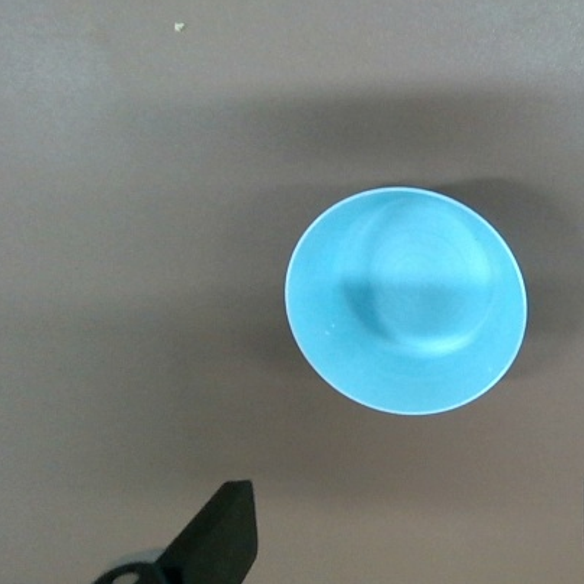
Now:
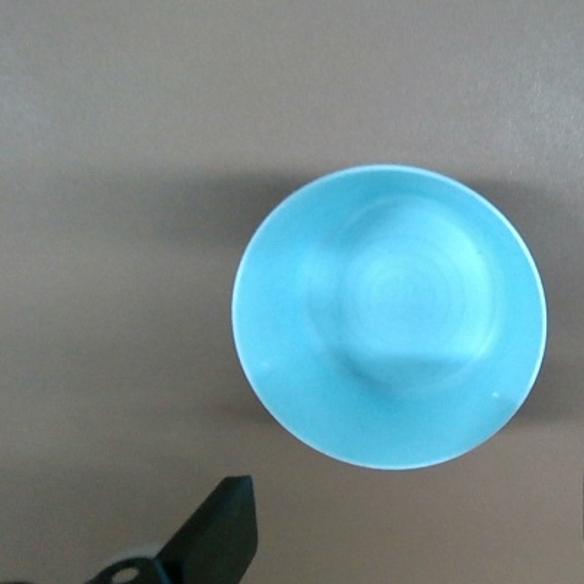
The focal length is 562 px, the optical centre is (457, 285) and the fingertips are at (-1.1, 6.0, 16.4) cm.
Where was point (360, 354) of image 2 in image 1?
[386, 323]
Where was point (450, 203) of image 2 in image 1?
[455, 208]
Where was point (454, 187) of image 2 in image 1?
[457, 204]
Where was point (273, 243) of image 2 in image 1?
[312, 248]
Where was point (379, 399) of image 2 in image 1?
[403, 358]
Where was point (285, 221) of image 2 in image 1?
[320, 231]
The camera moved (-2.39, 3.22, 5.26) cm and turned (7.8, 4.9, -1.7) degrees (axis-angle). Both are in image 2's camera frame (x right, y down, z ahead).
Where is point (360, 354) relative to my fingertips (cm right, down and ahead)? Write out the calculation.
Same point in image 1: (386, 323)
Lens distortion: small
With the camera's turn undone = (386, 323) rotated by (-7.8, -4.9, 1.7) degrees = (332, 399)
Shift in y = 399 − 354 = 45 px
Pixels from centre = 399 − 285 = 114 px
Depth = (focal length × move down − pixels from centre × move ahead) ÷ shift = (562 × 3.22 − 114 × 5.26) ÷ 45 = (1809.64 − 599.64) ÷ 45 = 1210 ÷ 45 = 26.9 cm
Right of the camera = (x − centre x) × depth ÷ focal length = (360 − 457) × 26.9 ÷ 562 = -4.6 cm
Down from the camera = (y − centre y) × depth ÷ focal length = (354 − 285) × 26.9 ÷ 562 = 3.3 cm
From the fingertips = (right, down, depth) − fingertips = (-4.6, 3.3, 26.9) − (-1.1, 6.0, 16.4) = (-3.5, -2.7, 10.5) cm
Between the fingers? no
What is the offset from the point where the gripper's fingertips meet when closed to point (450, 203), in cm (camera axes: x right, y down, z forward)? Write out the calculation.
Same point in image 1: (455, 208)
Lens distortion: small
With the camera's turn undone = (455, 208) rotated by (-7.8, -4.9, 1.7) degrees = (408, 284)
Shift in y = 284 − 203 = 81 px
Pixels from centre = 284 − 285 = -1 px
Depth = (focal length × move down − pixels from centre × move ahead) ÷ shift = (562 × 3.22 − (-1) × 5.26) ÷ 81 = (1809.64 − (-5.26)) ÷ 81 = 1814.9 ÷ 81 = 22.4 cm
Right of the camera = (x − centre x) × depth ÷ focal length = (450 − 457) × 22.4 ÷ 562 = -0.3 cm
Down from the camera = (y − centre y) × depth ÷ focal length = (203 − 285) × 22.4 ÷ 562 = -3.3 cm
From the fingertips = (right, down, depth) − fingertips = (-0.3, -3.3, 22.4) − (-1.1, 6.0, 16.4) = (0.8, -9.3, 6.0) cm
Between the fingers? no
